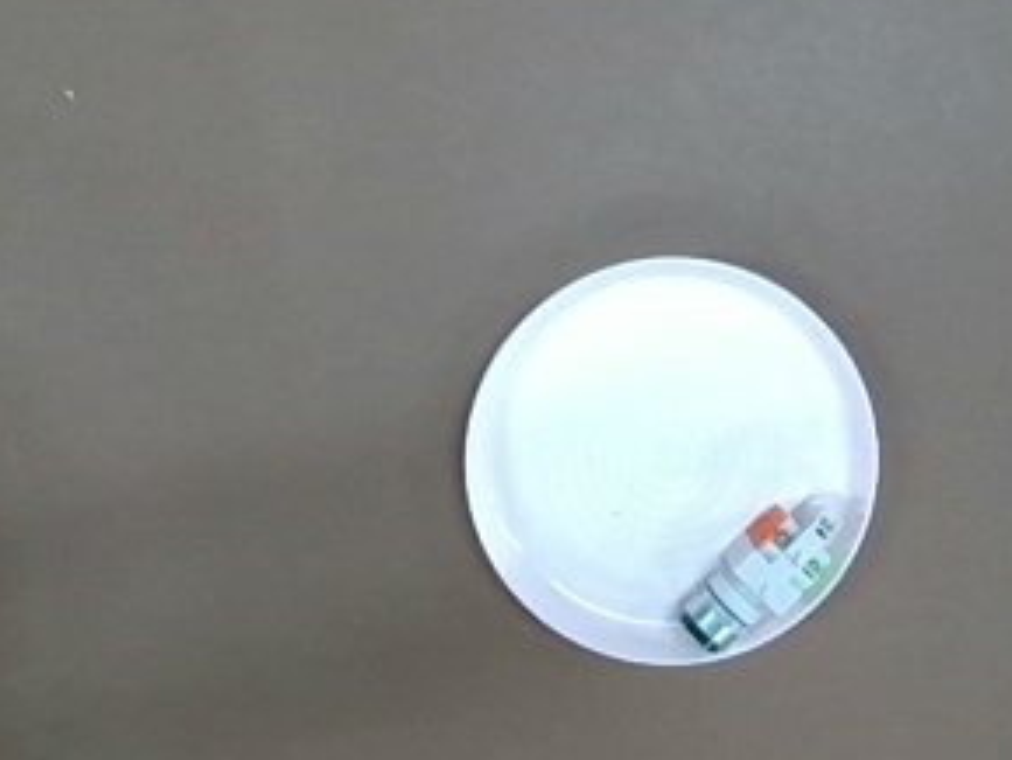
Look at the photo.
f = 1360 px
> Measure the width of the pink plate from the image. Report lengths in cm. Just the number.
18.6
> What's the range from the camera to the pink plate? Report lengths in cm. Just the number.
62.0
